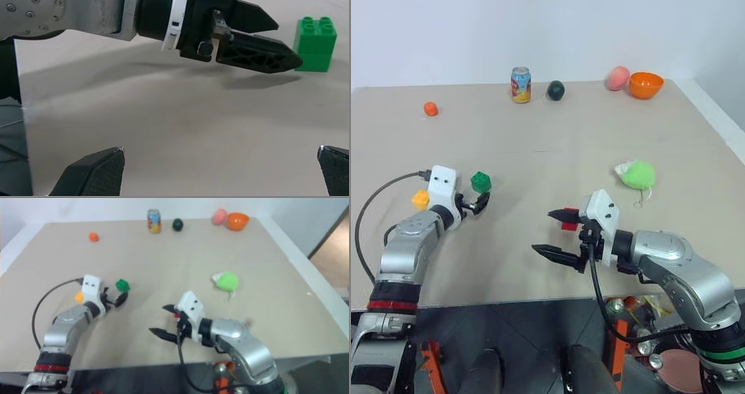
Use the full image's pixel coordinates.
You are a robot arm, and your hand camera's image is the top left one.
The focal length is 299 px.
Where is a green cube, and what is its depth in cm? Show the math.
Position in the image: (315, 45)
Edge pixels: (313, 71), (316, 19)
Apparent size = √((316 − 313)² + (71 − 19)²) = 52 px
Physical size ≈ 4.7 cm
Depth = focal length × physical size ÷ apparent size = 299 × 4.7 ÷ 52 = 27.0 cm
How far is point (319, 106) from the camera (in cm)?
24.1
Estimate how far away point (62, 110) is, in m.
0.26
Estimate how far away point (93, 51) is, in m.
0.33
